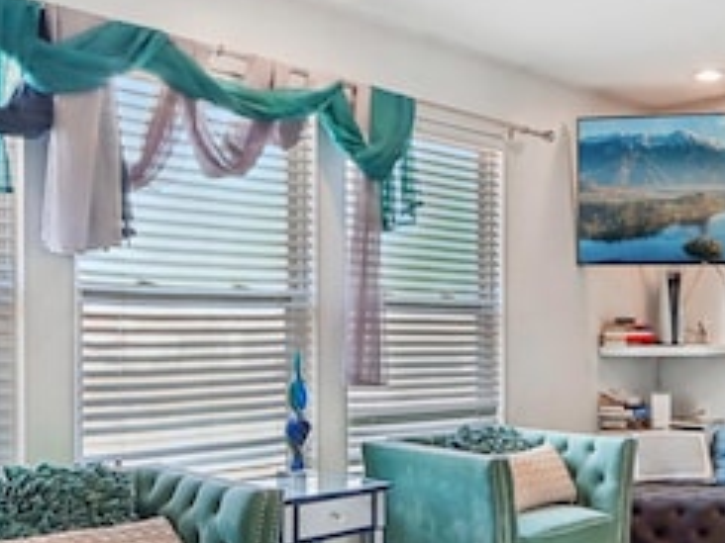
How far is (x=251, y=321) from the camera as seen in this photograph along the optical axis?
391 cm

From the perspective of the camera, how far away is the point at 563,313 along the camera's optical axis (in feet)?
16.5

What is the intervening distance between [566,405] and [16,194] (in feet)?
9.52

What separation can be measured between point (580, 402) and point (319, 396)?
1737 millimetres

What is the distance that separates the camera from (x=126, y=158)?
3569mm

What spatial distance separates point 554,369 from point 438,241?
1.01 meters

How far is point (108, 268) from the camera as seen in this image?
3.56 metres

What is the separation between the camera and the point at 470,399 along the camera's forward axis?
4.65 metres

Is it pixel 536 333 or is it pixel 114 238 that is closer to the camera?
pixel 114 238

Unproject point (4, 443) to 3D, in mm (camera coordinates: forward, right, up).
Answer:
(3320, -1137, -577)

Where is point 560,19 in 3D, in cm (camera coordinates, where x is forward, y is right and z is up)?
(420, 90, 113)

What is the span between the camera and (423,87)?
14.8 feet

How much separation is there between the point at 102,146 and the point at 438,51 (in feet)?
5.97

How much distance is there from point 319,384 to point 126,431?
0.82 metres

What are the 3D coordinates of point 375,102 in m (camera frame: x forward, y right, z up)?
(4.19, 0.08, 0.72)

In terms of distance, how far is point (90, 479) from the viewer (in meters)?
3.07

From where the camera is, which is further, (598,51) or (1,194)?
(598,51)

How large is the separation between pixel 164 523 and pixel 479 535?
1.16 m

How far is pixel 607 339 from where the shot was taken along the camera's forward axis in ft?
17.0

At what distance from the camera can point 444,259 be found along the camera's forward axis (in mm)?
4567
